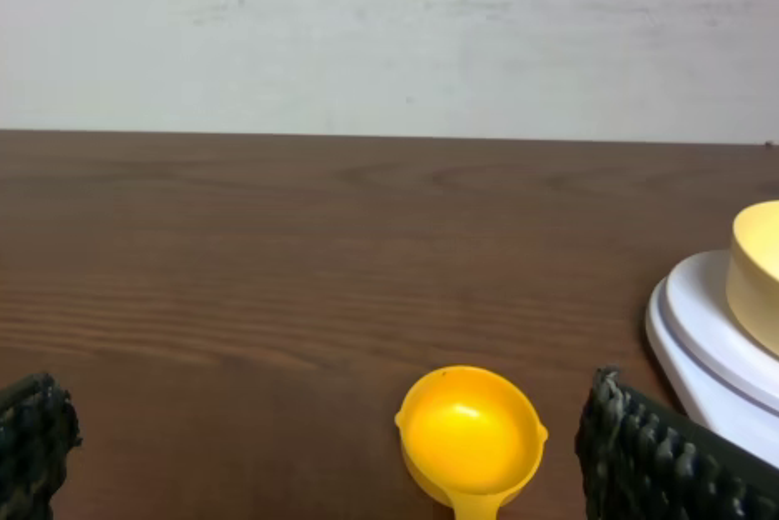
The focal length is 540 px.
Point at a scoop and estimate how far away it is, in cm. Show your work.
Location: (470, 430)
Endpoints: (420, 488), (515, 387)
Span in the image = sqrt((515 - 420)^2 + (488 - 387)^2) = 139 px
Real span: about 6.6 cm
Depth = focal length * real span / span in the image = 540 * 6.6 / 139 = 25.6 cm
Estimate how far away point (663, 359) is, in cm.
30.1
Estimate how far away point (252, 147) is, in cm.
58.5
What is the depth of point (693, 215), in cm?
45.7
